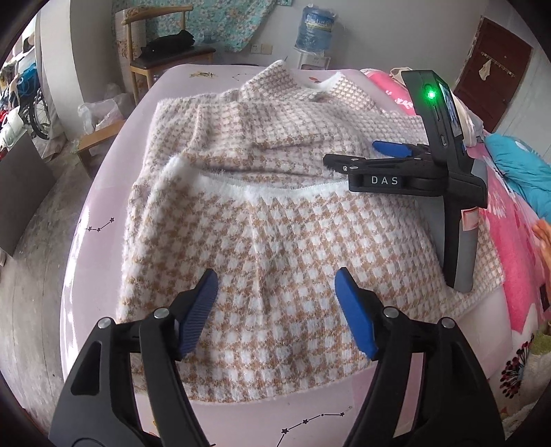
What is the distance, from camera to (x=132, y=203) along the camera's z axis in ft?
0.530

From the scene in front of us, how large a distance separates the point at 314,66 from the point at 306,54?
127mm

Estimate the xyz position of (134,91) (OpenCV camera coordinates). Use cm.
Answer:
(-85.8, -77.2, 87.9)

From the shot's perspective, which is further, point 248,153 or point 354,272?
point 248,153

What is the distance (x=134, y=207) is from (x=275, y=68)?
1.108 ft

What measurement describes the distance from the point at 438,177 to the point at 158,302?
0.212m

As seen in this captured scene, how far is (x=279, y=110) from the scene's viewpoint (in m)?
0.251

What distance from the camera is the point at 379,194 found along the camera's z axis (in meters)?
0.179

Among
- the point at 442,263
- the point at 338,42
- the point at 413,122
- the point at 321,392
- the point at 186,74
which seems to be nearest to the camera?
the point at 321,392

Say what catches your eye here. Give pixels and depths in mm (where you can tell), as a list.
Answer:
- wooden chair [165,55]: 701 mm
- pink floral blanket [517,248]
- lilac bed sheet [103,248]: 149 mm
- fuzzy tan-and-white checked sweater [275,220]: 167 mm
- water bottle [315,25]
- blue cloth [517,169]

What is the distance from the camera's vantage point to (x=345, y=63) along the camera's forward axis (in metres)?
1.467

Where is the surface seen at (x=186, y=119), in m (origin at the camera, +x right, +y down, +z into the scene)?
(-0.114, -0.125, 0.227)

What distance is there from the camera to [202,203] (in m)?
0.168

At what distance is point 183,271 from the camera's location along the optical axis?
135mm

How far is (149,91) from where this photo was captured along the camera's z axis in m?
0.327

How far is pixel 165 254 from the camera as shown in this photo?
0.435 feet

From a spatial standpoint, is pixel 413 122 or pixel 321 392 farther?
pixel 413 122

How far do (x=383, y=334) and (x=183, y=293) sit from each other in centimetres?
8.9
